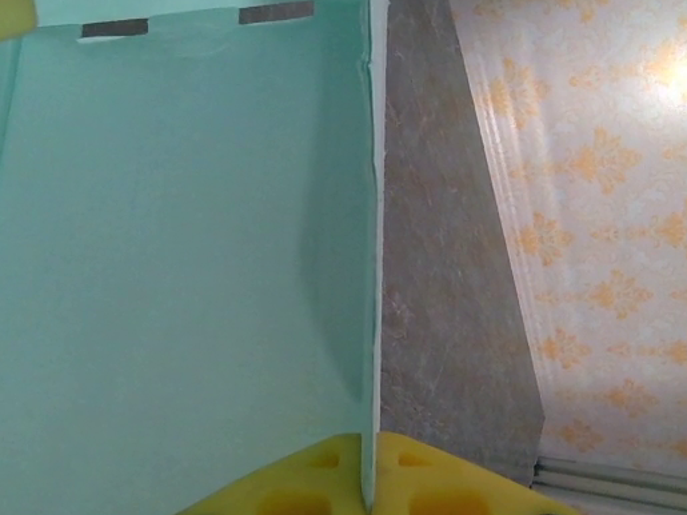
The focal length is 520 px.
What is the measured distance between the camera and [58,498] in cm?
14.4

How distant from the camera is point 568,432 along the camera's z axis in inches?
24.74

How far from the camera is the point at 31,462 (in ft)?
0.484

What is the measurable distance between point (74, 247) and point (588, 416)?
1.989ft

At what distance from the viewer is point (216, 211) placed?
155mm

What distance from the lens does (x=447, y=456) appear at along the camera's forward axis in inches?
3.13

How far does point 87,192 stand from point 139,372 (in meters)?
0.058

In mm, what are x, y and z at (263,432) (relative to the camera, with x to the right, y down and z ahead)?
(-21, 46, 138)

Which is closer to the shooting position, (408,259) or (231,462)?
(231,462)

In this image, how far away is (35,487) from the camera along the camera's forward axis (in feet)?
0.479

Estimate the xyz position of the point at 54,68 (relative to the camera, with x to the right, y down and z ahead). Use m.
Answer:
(-0.092, -0.060, 0.170)

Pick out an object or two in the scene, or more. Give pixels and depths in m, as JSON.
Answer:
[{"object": "patterned wall", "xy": [630, 212], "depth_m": 0.443}]

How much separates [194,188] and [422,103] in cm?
24.2

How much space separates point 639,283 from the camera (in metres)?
0.476

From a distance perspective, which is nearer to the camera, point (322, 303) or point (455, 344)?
point (322, 303)

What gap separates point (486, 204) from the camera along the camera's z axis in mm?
467

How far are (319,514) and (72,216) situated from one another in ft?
0.423

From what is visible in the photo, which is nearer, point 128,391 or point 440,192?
point 128,391
